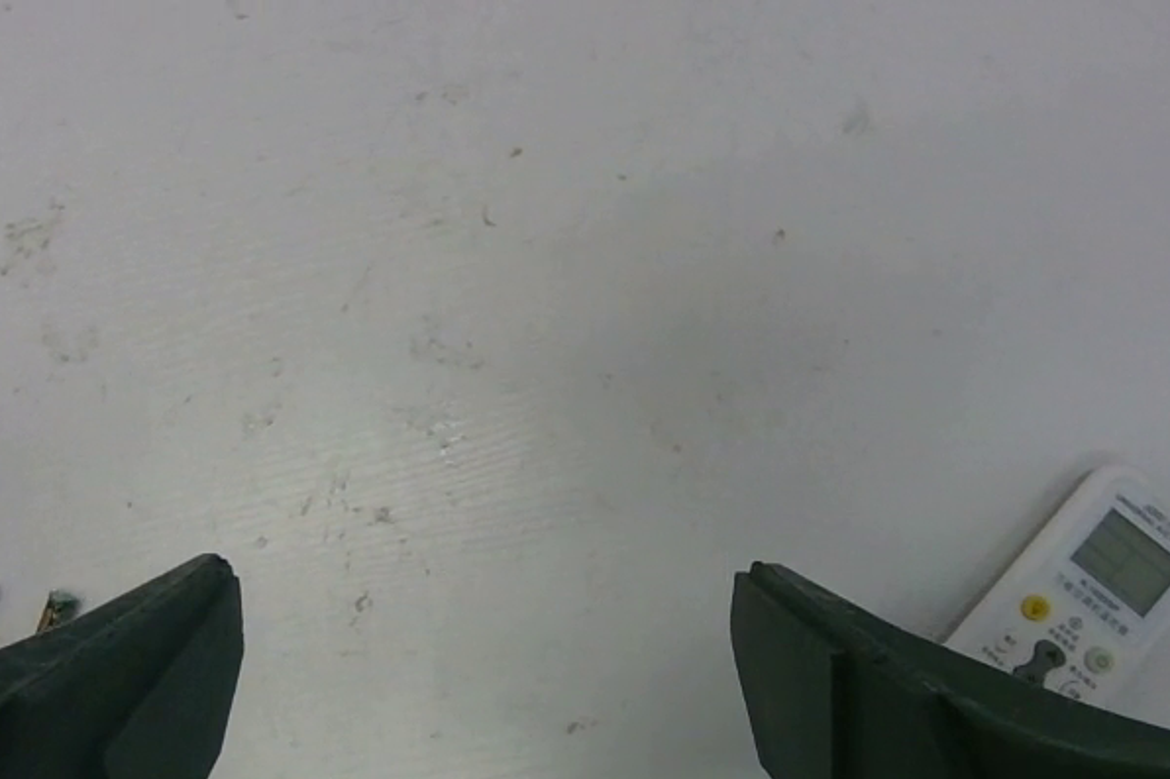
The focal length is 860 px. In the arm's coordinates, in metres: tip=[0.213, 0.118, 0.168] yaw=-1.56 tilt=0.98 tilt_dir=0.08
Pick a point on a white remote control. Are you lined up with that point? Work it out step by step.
White remote control: pixel (1094, 589)
Spot straight below the gripper: (537, 565)
Error right in the image ≈ 0.183 m
Error up in the image ≈ -0.008 m
Image right, in the arm's axes = (cos(yaw), sin(yaw)) = (cos(-1.56), sin(-1.56)) = (0.011, -1.000)
Image up, in the arm's axes = (-sin(yaw), cos(yaw)) = (1.000, 0.011)
Move = error right · image right + error up · image up = 0.183 · (0.011, -1.000) + (-0.008) · (1.000, 0.011) = (-0.006, -0.183) m
New position = tip + move = (0.213, 0.118) + (-0.006, -0.183) = (0.207, -0.065) m
Length of the move = √((-0.006)² + (-0.183)²) = 0.183 m
Lined up (within 0.02 m)? 0.183 ≥ 0.02, so no
